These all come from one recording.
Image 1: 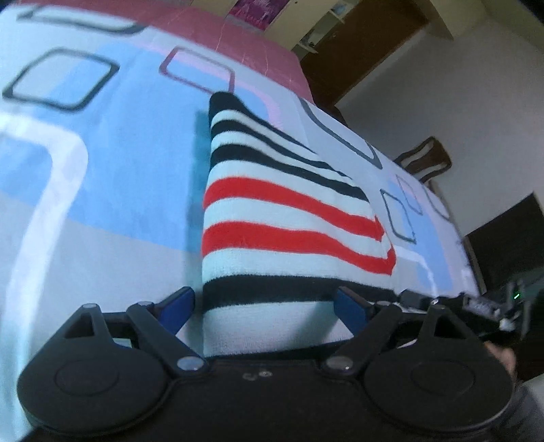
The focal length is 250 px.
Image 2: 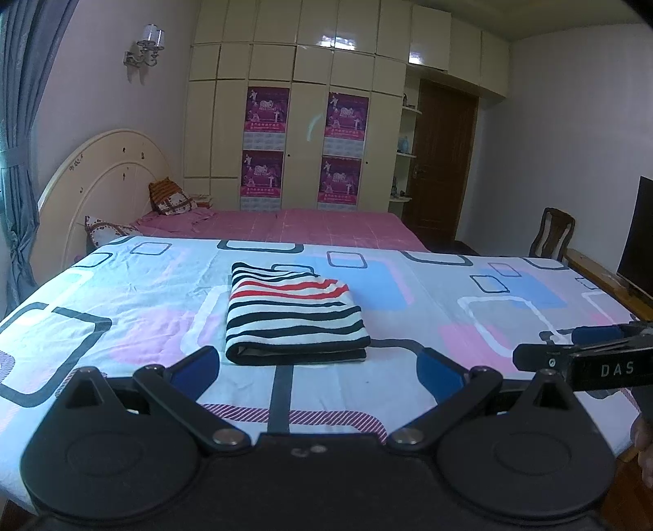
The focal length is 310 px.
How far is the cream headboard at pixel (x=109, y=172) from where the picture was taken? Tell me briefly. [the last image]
It's roughly 1.268 m from the lens.
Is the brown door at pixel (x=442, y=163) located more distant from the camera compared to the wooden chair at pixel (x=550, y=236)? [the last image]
yes
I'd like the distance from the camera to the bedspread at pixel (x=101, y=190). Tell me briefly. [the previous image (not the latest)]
The depth is 0.140 m.
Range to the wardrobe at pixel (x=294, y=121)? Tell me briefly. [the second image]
I'd estimate 2.509 m.
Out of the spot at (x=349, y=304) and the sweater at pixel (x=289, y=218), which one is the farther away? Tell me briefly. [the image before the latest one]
That would be the sweater at pixel (x=289, y=218).
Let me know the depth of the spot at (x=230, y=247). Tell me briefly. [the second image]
I'd say 0.826 m.
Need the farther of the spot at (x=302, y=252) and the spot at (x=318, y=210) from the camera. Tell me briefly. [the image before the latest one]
It would be the spot at (x=318, y=210).
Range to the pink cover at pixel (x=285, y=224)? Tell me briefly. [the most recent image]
Approximately 1.878 m.
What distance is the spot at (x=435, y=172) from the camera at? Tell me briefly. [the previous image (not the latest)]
Depth: 1.890 m.
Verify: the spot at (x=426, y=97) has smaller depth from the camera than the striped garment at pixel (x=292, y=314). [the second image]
no
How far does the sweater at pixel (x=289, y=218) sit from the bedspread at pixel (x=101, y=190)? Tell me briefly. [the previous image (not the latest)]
It comes to 0.131 m.
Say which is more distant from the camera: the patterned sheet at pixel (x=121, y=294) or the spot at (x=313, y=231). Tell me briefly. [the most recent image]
Farther: the spot at (x=313, y=231)
